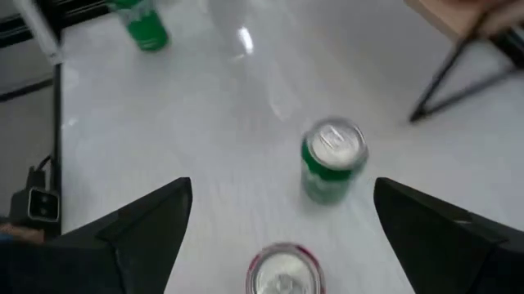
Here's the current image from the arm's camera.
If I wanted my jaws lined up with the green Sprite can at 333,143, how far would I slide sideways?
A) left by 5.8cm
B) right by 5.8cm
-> B) right by 5.8cm
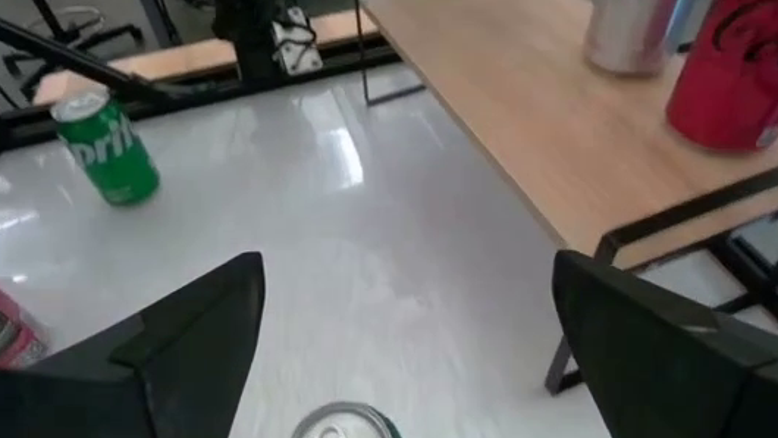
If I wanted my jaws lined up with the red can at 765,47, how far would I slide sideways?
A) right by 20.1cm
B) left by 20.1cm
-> A) right by 20.1cm
